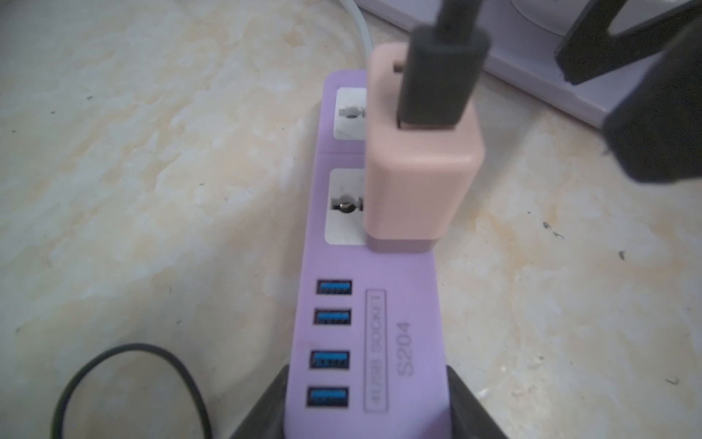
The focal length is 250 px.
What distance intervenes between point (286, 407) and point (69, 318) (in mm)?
105

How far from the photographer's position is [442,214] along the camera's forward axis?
67 mm

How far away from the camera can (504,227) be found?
120mm

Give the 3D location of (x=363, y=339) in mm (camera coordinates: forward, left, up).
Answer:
(73, -3, -32)

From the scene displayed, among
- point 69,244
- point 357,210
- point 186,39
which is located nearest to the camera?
point 357,210

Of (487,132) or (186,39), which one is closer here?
(487,132)

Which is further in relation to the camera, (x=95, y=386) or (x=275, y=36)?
(x=275, y=36)

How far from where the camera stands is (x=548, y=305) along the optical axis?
10.6 cm

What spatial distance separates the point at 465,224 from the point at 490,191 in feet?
0.081

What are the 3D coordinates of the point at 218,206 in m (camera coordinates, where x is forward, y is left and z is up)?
(0.123, 0.068, 0.008)

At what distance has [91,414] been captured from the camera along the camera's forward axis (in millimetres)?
88

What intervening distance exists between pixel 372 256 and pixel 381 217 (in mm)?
19

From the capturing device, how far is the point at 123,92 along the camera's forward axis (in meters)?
0.156

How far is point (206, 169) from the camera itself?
0.433 ft

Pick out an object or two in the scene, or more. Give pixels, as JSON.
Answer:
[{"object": "black lead", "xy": [437, 76]}]

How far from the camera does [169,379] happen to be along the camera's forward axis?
9.3 centimetres

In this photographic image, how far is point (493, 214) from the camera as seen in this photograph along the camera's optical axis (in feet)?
0.403

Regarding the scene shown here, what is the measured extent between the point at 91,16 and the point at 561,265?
0.349 m
